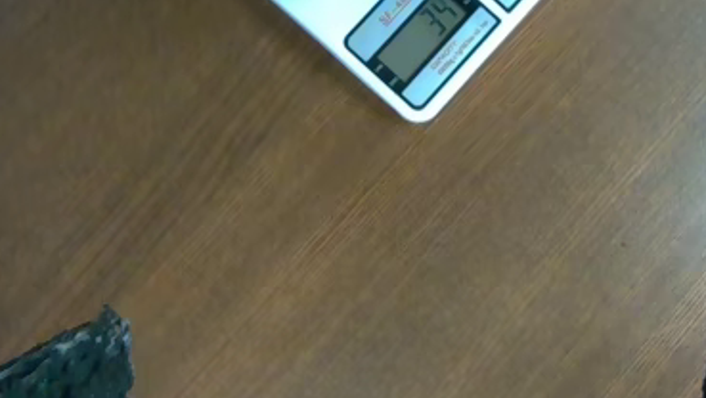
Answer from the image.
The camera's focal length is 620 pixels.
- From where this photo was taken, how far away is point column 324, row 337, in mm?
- Point column 324, row 337 sits about 344 mm away.
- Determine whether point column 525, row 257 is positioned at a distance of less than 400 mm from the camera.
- yep
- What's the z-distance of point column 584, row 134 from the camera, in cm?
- I'd say 33.2 cm.
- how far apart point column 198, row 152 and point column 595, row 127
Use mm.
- Somewhere around 221 mm.
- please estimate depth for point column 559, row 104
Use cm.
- Roughly 33.4 cm.
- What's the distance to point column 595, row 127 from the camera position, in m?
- Estimated at 0.331 m.
